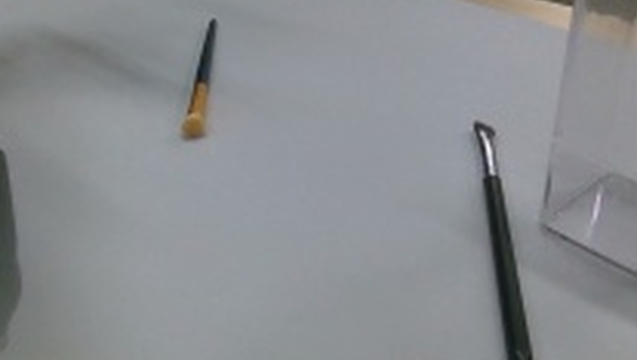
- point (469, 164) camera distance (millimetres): 304
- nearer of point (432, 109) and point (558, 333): point (558, 333)
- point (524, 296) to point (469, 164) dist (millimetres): 84
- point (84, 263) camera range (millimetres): 252
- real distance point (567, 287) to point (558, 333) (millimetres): 23
